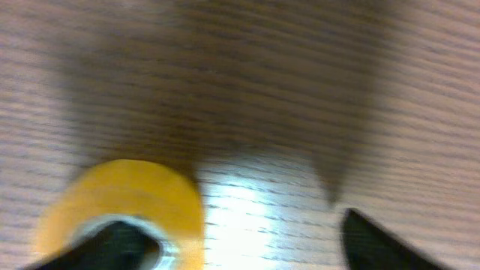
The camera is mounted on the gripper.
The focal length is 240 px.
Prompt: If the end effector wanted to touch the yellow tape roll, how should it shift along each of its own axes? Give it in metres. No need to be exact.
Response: Left: 0.04 m, up: 0.02 m, back: 0.01 m

